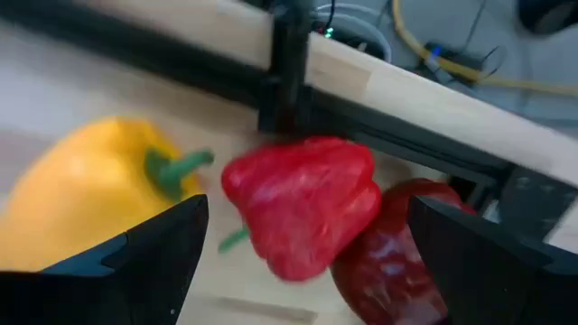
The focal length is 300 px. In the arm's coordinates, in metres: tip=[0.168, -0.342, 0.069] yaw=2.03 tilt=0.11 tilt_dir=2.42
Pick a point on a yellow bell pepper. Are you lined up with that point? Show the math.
Yellow bell pepper: pixel (86, 203)
Where the gripper would land: (303, 183)
Error right in the image ≈ -0.093 m
Error up in the image ≈ -0.003 m
Image right, in the arm's axes = (cos(yaw), sin(yaw)) = (cos(2.03), sin(2.03)) = (-0.443, 0.896)
Image up, in the arm's axes = (-sin(yaw), cos(yaw)) = (-0.896, -0.443)
Move = error right × image right + error up × image up = -0.093 × (-0.443, 0.896) + (-0.003) × (-0.896, -0.443) = (0.044, -0.082) m
New position = tip + move = (0.168, -0.342) + (0.044, -0.082) = (0.212, -0.424) m
Length of the move = √(0.044² + (-0.082)²) = 0.093 m
Lined up (within 0.02 m)? 0.093 ≥ 0.02, so no
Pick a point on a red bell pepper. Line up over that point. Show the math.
Red bell pepper: pixel (302, 212)
Where the gripper would land: (303, 183)
Error right in the image ≈ 0.000 m
Error up in the image ≈ -0.012 m
Image right, in the arm's axes = (cos(yaw), sin(yaw)) = (cos(2.03), sin(2.03)) = (-0.443, 0.896)
Image up, in the arm's axes = (-sin(yaw), cos(yaw)) = (-0.896, -0.443)
Move = error right × image right + error up × image up = 0.000 × (-0.443, 0.896) + (-0.012) × (-0.896, -0.443) = (0.011, 0.005) m
New position = tip + move = (0.168, -0.342) + (0.011, 0.005) = (0.179, -0.337) m
Length of the move = √(0.011² + 0.005²) = 0.012 m
Lined up before the move (within 0.02 m)? 0.012 < 0.02, so yes
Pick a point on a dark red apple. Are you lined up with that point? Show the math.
Dark red apple: pixel (396, 257)
Where the gripper would land: (303, 183)
Error right in the image ≈ 0.054 m
Error up in the image ≈ -0.048 m
Image right, in the arm's axes = (cos(yaw), sin(yaw)) = (cos(2.03), sin(2.03)) = (-0.443, 0.896)
Image up, in the arm's axes = (-sin(yaw), cos(yaw)) = (-0.896, -0.443)
Move = error right × image right + error up × image up = 0.054 × (-0.443, 0.896) + (-0.048) × (-0.896, -0.443) = (0.019, 0.070) m
New position = tip + move = (0.168, -0.342) + (0.019, 0.070) = (0.187, -0.272) m
Length of the move = √(0.019² + 0.070²) = 0.073 m
Lined up (within 0.02 m)? 0.073 ≥ 0.02, so no
